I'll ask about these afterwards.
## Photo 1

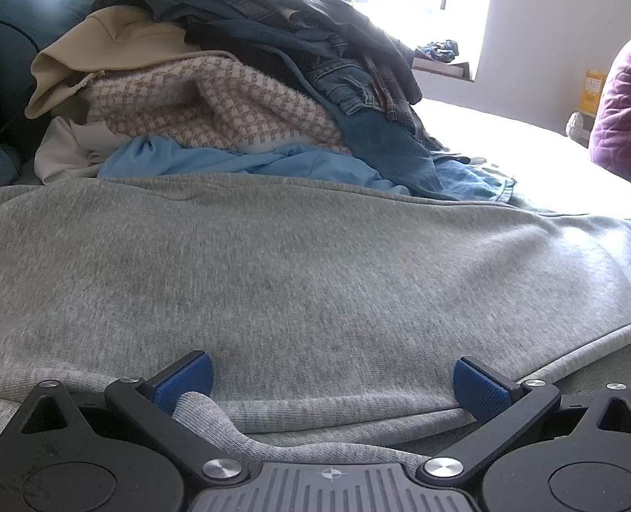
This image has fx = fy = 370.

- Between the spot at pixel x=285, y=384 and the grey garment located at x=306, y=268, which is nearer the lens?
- The spot at pixel x=285, y=384.
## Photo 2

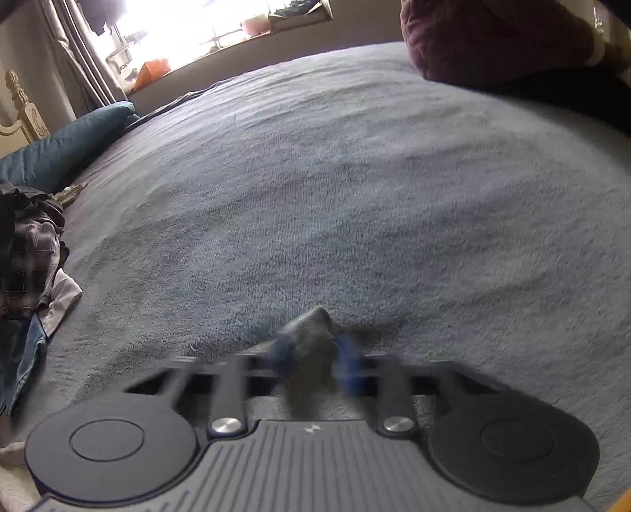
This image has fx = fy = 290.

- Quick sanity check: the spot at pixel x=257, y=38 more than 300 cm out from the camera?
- No.
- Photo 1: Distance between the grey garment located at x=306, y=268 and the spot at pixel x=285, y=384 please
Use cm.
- Approximately 8.3 cm.
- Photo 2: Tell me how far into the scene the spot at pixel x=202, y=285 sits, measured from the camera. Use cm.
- Approximately 22.3 cm.
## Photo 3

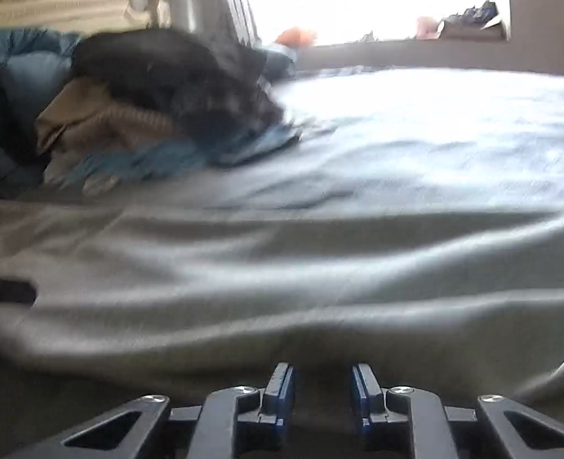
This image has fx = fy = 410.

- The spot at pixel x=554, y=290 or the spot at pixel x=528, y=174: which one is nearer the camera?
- The spot at pixel x=554, y=290.
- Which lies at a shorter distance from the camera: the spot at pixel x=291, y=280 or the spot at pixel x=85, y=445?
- The spot at pixel x=85, y=445.
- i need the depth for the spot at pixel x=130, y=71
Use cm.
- Approximately 73.2 cm.
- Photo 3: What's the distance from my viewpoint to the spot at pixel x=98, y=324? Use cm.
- Approximately 24.4 cm.
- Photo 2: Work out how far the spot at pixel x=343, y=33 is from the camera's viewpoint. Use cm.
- Approximately 133.0 cm.
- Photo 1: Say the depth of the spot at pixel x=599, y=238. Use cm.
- Approximately 30.3 cm.
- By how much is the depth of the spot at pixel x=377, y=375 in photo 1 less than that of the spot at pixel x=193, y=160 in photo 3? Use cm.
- 49.6 cm.
